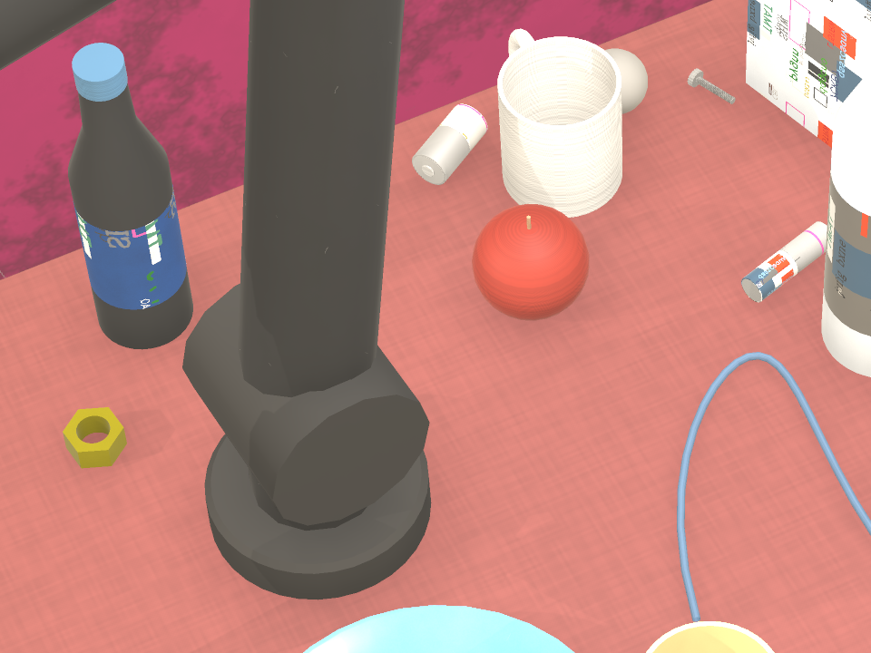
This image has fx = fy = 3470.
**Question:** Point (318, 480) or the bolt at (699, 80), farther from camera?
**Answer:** bolt at (699, 80)

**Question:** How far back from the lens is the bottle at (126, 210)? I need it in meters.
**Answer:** 2.04

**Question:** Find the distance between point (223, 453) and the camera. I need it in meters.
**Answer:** 2.05

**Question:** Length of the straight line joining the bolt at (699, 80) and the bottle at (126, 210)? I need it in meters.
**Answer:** 0.42

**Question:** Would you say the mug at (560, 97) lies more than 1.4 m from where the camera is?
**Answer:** yep

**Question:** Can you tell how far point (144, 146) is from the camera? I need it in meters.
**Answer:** 2.03

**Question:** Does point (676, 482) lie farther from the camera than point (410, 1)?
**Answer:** nope

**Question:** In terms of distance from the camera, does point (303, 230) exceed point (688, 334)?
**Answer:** nope

